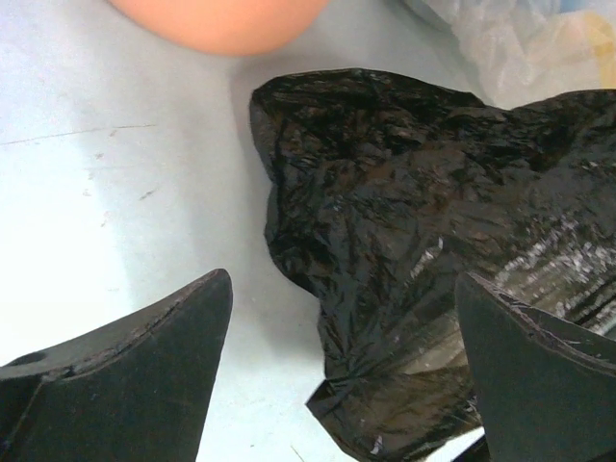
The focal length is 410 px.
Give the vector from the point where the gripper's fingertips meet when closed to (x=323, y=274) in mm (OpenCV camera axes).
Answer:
(-2, 9, 110)

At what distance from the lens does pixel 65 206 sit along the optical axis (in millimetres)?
260

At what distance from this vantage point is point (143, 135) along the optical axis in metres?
0.294

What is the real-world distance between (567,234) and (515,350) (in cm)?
15.1

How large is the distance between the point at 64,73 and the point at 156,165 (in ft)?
0.268

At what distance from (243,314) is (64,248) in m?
0.113

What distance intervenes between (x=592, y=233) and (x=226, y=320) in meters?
0.193

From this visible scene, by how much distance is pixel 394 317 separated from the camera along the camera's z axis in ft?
0.729

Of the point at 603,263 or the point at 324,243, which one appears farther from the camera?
the point at 324,243

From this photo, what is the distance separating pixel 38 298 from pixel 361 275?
17.9 cm

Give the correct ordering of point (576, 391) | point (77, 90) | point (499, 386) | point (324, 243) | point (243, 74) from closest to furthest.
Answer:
point (576, 391) → point (499, 386) → point (324, 243) → point (77, 90) → point (243, 74)

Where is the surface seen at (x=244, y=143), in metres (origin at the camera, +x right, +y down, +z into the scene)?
(-0.048, -0.068, 0.327)

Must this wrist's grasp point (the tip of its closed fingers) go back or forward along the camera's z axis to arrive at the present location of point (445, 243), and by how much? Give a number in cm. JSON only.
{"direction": "forward", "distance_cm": 7.4}

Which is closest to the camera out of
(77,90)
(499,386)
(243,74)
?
(499,386)

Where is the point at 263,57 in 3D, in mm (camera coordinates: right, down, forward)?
(-38, -150, 362)

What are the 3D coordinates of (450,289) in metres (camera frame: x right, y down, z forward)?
(0.077, 0.031, 0.216)

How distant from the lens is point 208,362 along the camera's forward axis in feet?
0.425

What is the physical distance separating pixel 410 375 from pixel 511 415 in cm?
12.9

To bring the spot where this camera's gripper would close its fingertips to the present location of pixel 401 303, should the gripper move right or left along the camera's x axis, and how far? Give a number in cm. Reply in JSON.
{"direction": "right", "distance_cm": 4.0}

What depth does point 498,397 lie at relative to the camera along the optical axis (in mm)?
104

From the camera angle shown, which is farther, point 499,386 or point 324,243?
point 324,243

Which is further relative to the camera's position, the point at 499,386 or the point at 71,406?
the point at 499,386

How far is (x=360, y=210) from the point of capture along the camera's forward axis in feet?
0.826

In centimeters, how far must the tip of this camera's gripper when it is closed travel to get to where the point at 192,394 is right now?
6.0

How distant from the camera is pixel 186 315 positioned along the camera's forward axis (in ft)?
0.369

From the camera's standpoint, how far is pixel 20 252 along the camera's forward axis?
24.3 cm

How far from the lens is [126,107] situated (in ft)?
0.970
